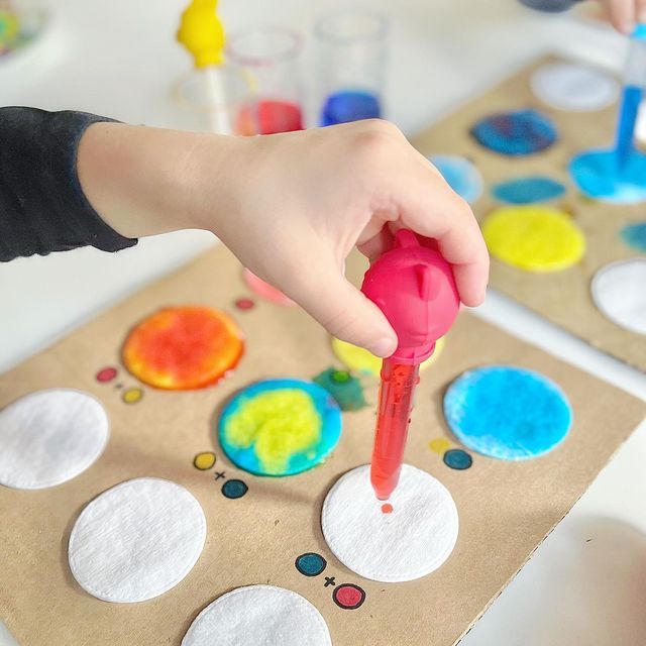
The longest visible dimension of the red liquid in pipette at pixel 392,425 is 58 mm.
The distance from the camera to the white cotton pad at pixel 392,530 comes out to 558 mm.
Width-wise, the red liquid in pipette at pixel 392,425 comes in at 13 mm.
The breadth of the white cotton pad at pixel 392,530 is about 60 mm.
